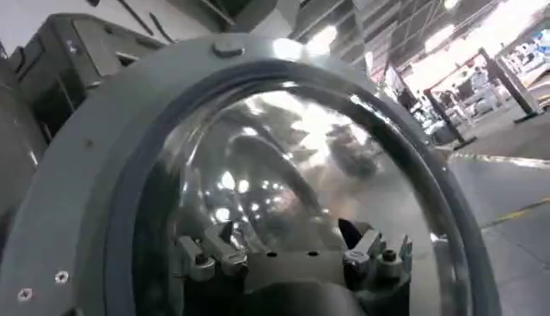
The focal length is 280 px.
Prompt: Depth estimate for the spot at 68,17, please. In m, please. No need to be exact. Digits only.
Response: 0.41

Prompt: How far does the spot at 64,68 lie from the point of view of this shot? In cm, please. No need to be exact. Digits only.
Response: 39

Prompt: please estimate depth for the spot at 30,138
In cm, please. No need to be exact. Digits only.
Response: 26

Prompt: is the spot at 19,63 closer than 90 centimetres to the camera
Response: yes

